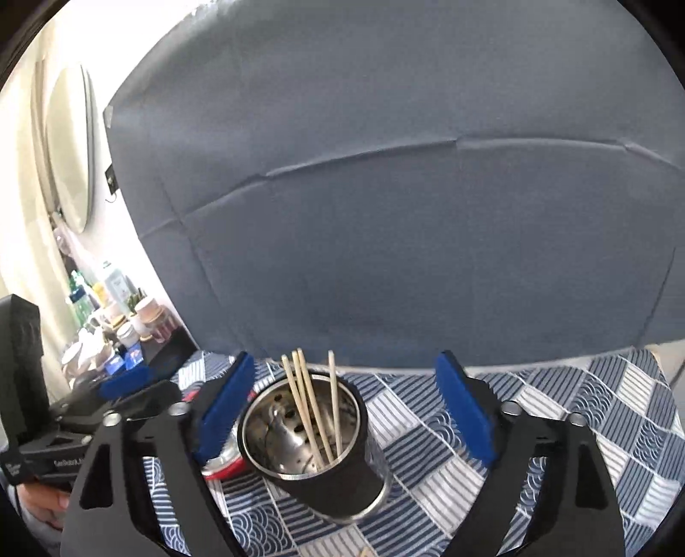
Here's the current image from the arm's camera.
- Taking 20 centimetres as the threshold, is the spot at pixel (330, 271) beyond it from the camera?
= Yes
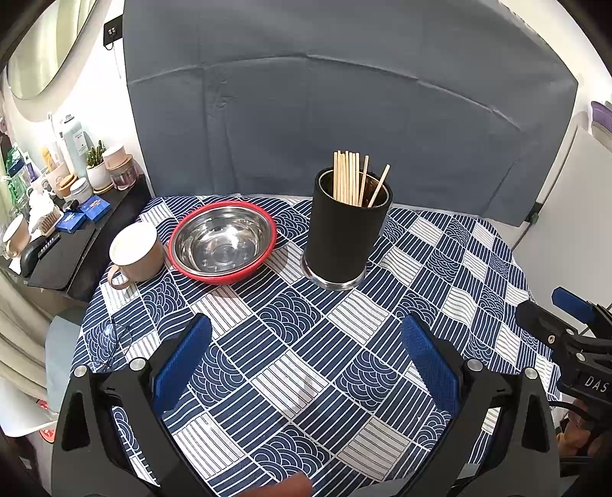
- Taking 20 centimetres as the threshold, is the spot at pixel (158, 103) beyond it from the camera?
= Yes
